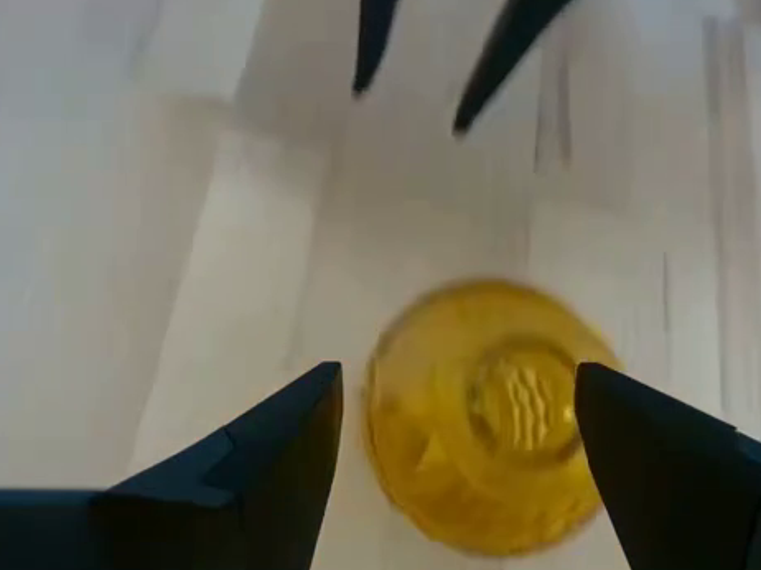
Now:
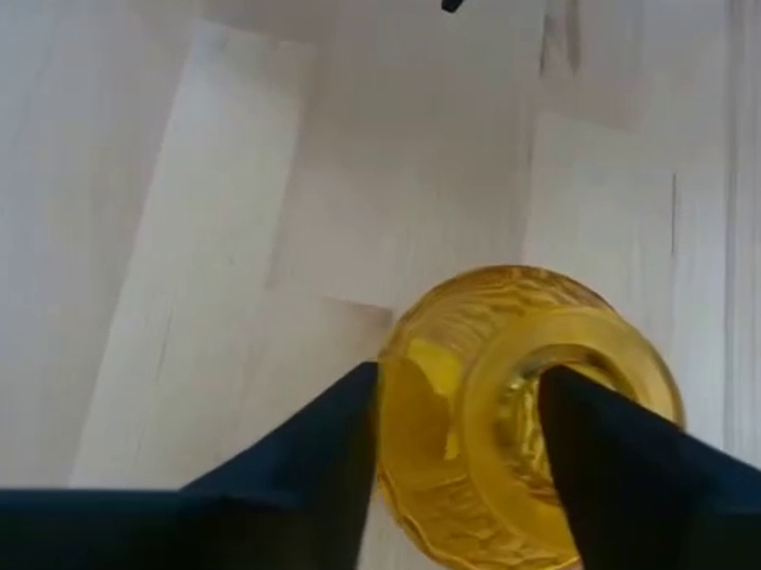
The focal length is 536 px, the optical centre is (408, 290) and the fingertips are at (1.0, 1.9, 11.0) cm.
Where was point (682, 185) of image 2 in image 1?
[672, 265]
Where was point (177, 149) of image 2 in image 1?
[204, 245]
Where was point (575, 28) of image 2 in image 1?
[566, 127]
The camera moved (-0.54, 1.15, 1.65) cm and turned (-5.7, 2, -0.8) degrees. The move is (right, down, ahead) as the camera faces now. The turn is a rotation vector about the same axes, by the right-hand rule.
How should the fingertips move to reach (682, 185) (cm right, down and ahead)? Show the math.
Same point in image 1: (672, 265)
Lens distortion: small
Without the rotation = (672, 265) rotated by (5.7, -2, 0.8) degrees = (652, 216)
Parallax in y = 216 − 185 = 31 px
Pixels from centre = 216 − 290 = -74 px
Depth = (focal length × move down − pixels from centre × move ahead) ÷ parallax = (536 × 1.15 − (-74) × 1.65) ÷ 31 = (616.4 − (-122.1)) ÷ 31 = 738.5 ÷ 31 = 23.8 cm
Right of the camera = (x − centre x) × depth ÷ focal length = (682 − 408) × 23.8 ÷ 536 = 12.2 cm
Down from the camera = (y − centre y) × depth ÷ focal length = (185 − 290) × 23.8 ÷ 536 = -4.7 cm
Offset = (right, down, depth) − fingertips = (12.2, -4.7, 23.8) − (1.0, 1.9, 11.0) = (11.2, -6.6, 12.8) cm
Between the fingers? no
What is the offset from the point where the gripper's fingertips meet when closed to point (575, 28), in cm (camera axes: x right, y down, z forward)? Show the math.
Same point in image 1: (566, 127)
Lens distortion: small
Without the rotation = (566, 127) rotated by (5.7, -2, 0.8) degrees = (554, 71)
Parallax in y = 71 − 28 = 43 px
Pixels from centre = 71 − 290 = -219 px
Depth = (focal length × move down − pixels from centre × move ahead) ÷ parallax = (536 × 1.15 − (-219) × 1.65) ÷ 43 = (616.4 − (-361.35)) ÷ 43 = 977.75 ÷ 43 = 22.7 cm
Right of the camera ≈ 7.2 cm
Down from the camera ≈ -11.2 cm
Offset = (right, down, depth) − fingertips = (7.2, -11.2, 22.7) − (1.0, 1.9, 11.0) = (6.2, -13.1, 11.7) cm
Between the fingers? no
